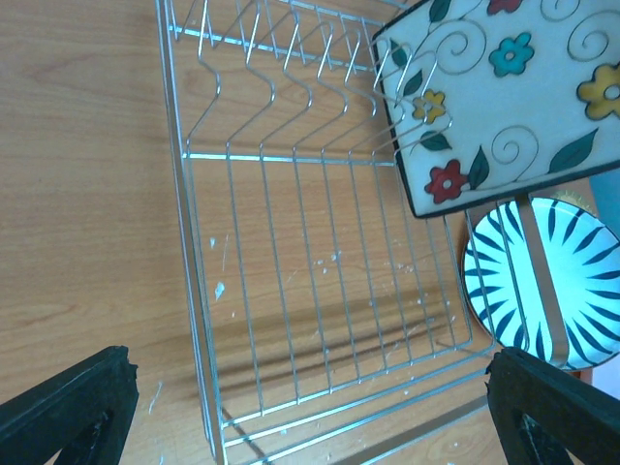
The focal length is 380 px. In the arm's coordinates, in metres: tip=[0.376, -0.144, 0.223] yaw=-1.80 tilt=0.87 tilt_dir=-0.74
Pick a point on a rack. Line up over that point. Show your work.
Rack: at (332, 325)
Where the gripper would land: (163, 357)
Offset right in the picture ≈ 0.142 m
Offset up in the picture ≈ 0.028 m
Picture right, in the arm's axes = (cos(yaw), sin(yaw)) = (cos(-1.80), sin(-1.80)) = (-0.227, -0.974)
Picture up, in the arm's axes = (-sin(yaw), cos(yaw)) = (0.974, -0.227)
Move = offset right × picture right + offset up × picture up = 0.142 × (-0.227, -0.974) + 0.028 × (0.974, -0.227) = (-0.005, -0.145) m
Target = tip + move = (0.376, -0.144) + (-0.005, -0.145) = (0.371, -0.289) m
Length of the move = √((-0.005)² + (-0.145)²) = 0.145 m
Already lined up (within 0.02 m)? 0.145 ≥ 0.02, so no
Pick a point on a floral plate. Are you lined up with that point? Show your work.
Floral plate: at (500, 89)
Where the gripper would land: (163, 357)
Offset right in the picture ≈ 0.237 m
Offset up in the picture ≈ 0.228 m
Picture right, in the arm's axes = (cos(yaw), sin(yaw)) = (cos(-1.80), sin(-1.80)) = (-0.227, -0.974)
Picture up, in the arm's axes = (-sin(yaw), cos(yaw)) = (0.974, -0.227)
Move = offset right × picture right + offset up × picture up = 0.237 × (-0.227, -0.974) + 0.228 × (0.974, -0.227) = (0.168, -0.283) m
Target = tip + move = (0.376, -0.144) + (0.168, -0.283) = (0.544, -0.427) m
Length of the move = √(0.168² + (-0.283)²) = 0.329 m
Lined up (within 0.02 m)? 0.329 ≥ 0.02, so no
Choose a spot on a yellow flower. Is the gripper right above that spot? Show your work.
Yellow flower: at (599, 92)
Where the gripper would land: (163, 357)
Offset right in the picture ≈ 0.266 m
Offset up in the picture ≈ 0.197 m
Picture right, in the arm's axes = (cos(yaw), sin(yaw)) = (cos(-1.80), sin(-1.80)) = (-0.227, -0.974)
Picture up, in the arm's axes = (-sin(yaw), cos(yaw)) = (0.974, -0.227)
Move = offset right × picture right + offset up × picture up = 0.266 × (-0.227, -0.974) + 0.197 × (0.974, -0.227) = (0.131, -0.304) m
Target = tip + move = (0.376, -0.144) + (0.131, -0.304) = (0.507, -0.448) m
Length of the move = √(0.131² + (-0.304)²) = 0.331 m
Lined up (within 0.02 m)? 0.331 ≥ 0.02, so no
